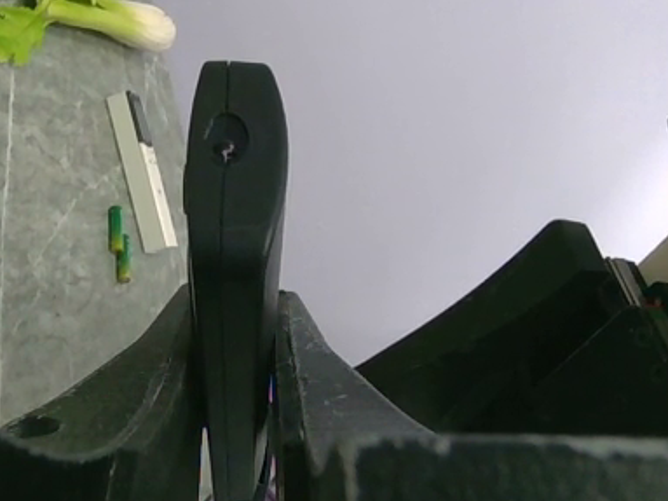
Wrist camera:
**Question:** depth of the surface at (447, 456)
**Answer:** Approx. 0.034 metres.

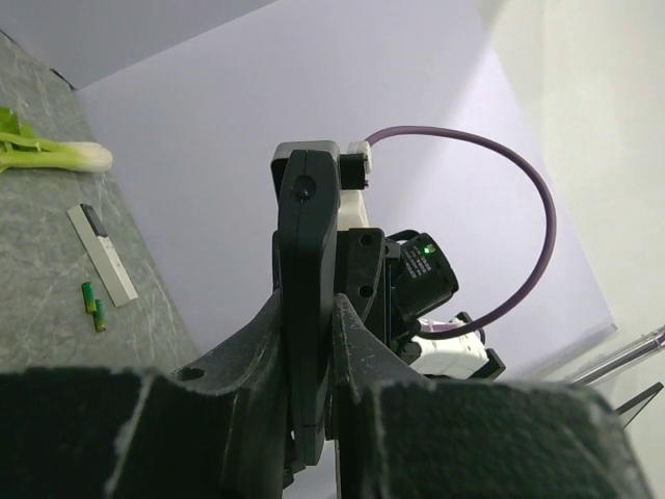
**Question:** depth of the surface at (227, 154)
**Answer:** Approx. 0.854 metres.

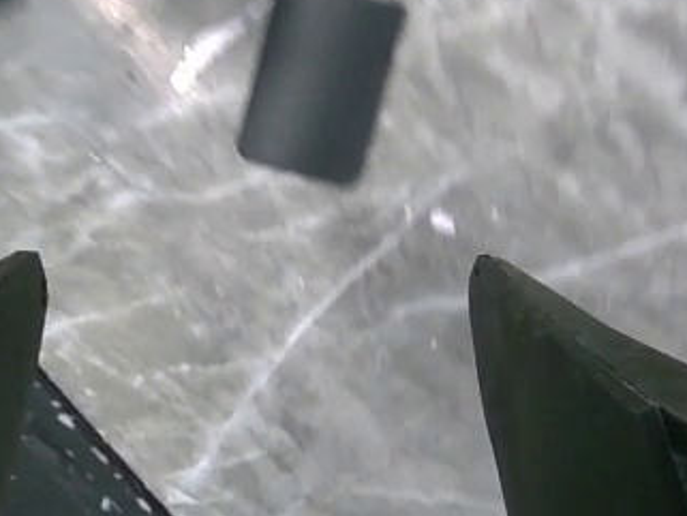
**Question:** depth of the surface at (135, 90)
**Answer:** Approx. 0.253 metres.

